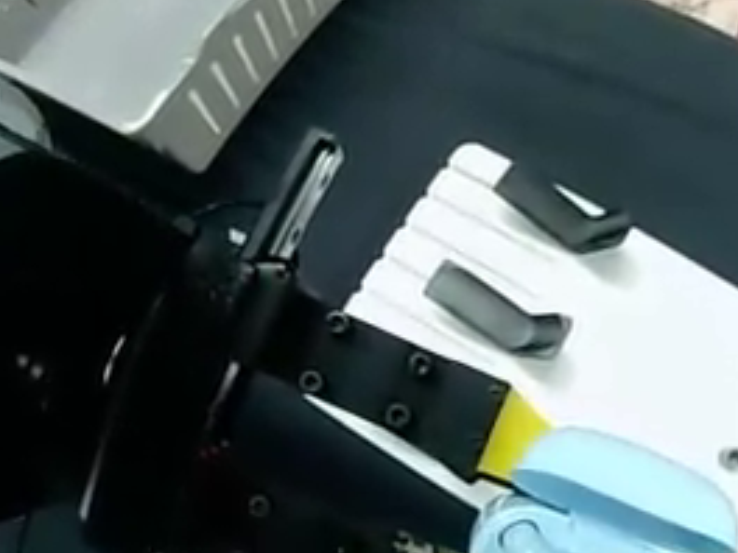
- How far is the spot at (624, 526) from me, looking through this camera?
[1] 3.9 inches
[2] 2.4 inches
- 1
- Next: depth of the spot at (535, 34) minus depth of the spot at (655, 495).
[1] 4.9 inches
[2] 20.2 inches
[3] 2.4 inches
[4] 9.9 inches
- 4
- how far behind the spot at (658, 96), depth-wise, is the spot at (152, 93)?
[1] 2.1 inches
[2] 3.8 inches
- 2
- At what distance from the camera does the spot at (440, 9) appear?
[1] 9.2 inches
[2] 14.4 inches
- 2
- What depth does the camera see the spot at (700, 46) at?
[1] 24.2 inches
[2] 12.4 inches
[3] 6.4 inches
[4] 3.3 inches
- 2
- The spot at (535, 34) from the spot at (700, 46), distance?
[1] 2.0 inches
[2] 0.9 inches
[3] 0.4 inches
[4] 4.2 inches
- 4
